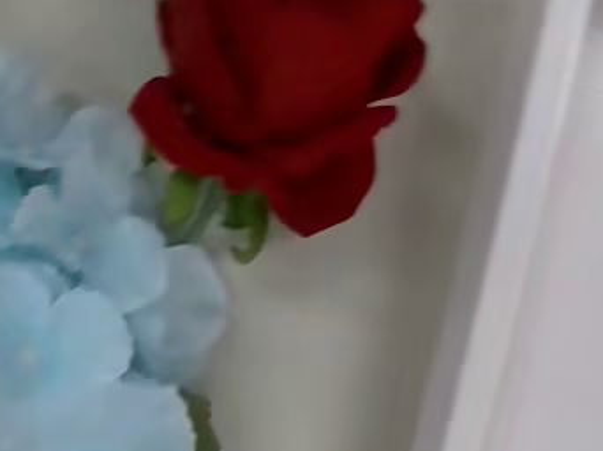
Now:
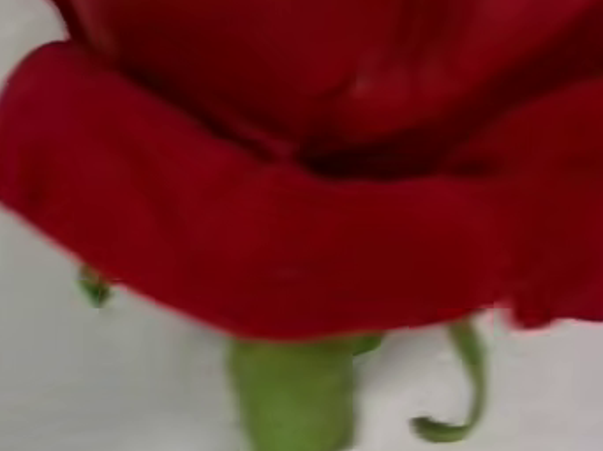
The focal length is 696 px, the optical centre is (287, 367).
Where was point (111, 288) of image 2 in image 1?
[156, 160]
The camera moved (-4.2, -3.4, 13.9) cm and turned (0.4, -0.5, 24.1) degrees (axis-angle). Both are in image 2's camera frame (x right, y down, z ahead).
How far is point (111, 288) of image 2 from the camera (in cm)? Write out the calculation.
Match in image 1: (156, 160)
Lens distortion: small
With the camera's turn undone = (156, 160) rotated by (-0.4, 0.5, -24.1) degrees = (91, 236)
Disparity in y = 236 - 288 = -52 px
Pixels from centre = 236 - 367 = -131 px
Depth = (focal length * move down - pixels from centre * move ahead) / disparity = (696 * (-3.4) - (-131) * 13.9) / (-52) = (-2366.4 - (-1820.9)) / (-52) = -545.5 / (-52) = 10.5 cm
